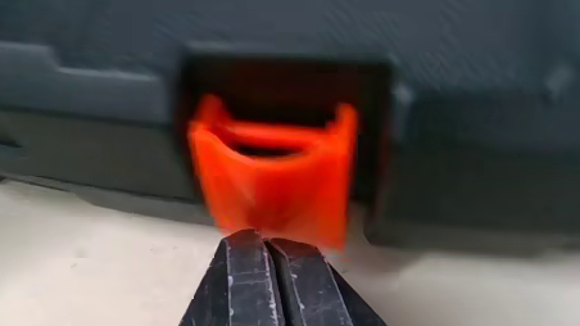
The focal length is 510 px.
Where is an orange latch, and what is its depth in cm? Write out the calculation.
Position in the image: (276, 180)
Edge pixels: (194, 160), (349, 177)
Size in pixels = √((349 − 194)² + (177 − 160)²) = 156 px
True size ≈ 2.6 cm
Depth = focal length × true size / size in pixels = 510 × 2.6 / 156 = 8.5 cm
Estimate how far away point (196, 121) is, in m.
0.085
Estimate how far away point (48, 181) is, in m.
0.114
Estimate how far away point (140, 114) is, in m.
0.082
